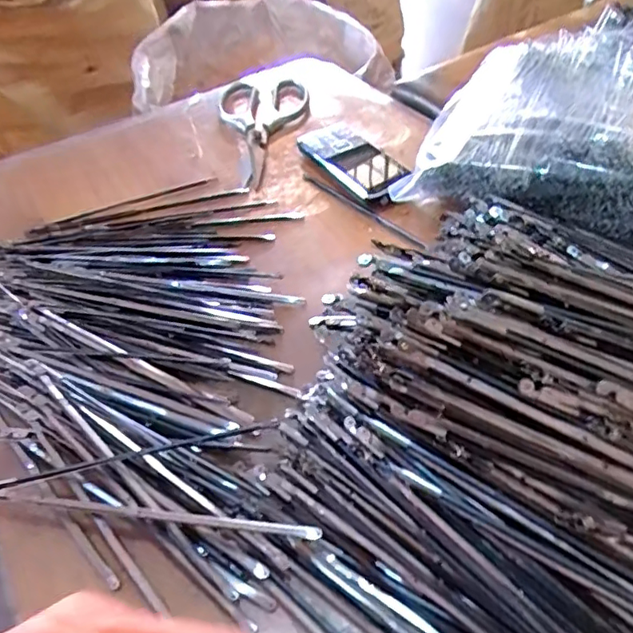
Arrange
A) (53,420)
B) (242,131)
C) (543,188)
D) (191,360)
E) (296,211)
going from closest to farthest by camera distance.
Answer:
(53,420)
(191,360)
(543,188)
(296,211)
(242,131)

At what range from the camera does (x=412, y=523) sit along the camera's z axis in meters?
0.276

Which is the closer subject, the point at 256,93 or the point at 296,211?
the point at 296,211

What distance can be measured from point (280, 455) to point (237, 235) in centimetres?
21.7

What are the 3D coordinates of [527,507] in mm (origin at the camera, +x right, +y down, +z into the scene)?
(91, 83, 253)

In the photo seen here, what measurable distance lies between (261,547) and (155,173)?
454 mm

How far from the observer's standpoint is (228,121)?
24.35 inches

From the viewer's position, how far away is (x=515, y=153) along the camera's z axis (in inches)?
17.20

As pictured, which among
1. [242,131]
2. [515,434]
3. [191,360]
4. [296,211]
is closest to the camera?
[515,434]

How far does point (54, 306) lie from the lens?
412 mm

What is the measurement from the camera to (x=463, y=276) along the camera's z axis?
292 millimetres

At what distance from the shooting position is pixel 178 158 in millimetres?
624

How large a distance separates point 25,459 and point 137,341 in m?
0.097

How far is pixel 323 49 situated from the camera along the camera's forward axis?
0.953m

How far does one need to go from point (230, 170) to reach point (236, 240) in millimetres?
107

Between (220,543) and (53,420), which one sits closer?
(220,543)

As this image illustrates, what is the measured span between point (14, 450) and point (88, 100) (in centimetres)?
72.3

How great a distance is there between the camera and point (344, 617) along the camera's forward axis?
0.270 metres

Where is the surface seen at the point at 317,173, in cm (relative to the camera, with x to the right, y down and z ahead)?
(0.1, -13.0, 53.0)

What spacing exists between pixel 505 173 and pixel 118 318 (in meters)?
0.294

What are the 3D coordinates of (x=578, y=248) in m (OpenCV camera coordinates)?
(0.156, -0.041, 0.348)

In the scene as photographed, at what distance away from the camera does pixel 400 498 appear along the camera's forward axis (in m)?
0.281
